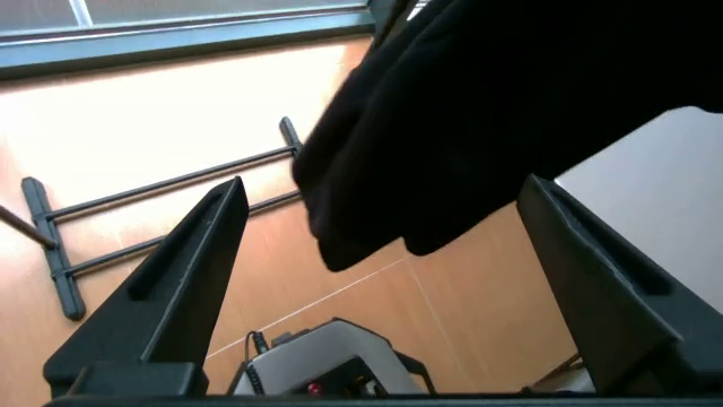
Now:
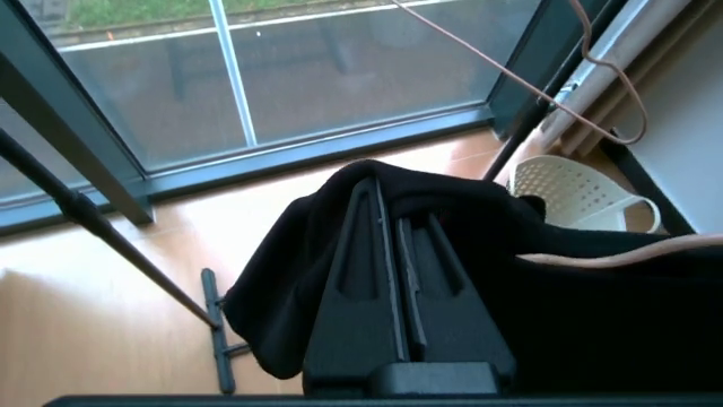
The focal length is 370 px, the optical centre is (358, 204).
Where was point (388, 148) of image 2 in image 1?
[260, 47]
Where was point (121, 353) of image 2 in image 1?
out of view
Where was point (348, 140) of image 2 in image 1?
[213, 32]
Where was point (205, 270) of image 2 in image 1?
[26, 181]
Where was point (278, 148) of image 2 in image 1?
[122, 32]
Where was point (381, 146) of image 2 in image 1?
[252, 43]
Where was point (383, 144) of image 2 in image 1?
[255, 40]
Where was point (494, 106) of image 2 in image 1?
[374, 11]
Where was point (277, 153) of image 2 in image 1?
[120, 38]
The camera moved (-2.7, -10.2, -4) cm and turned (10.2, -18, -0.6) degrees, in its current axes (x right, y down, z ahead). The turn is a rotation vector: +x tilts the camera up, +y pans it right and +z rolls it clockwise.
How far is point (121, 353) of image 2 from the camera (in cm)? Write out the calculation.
In image 1: out of view, so can't triangulate
Estimated depth ~ 114.2 cm
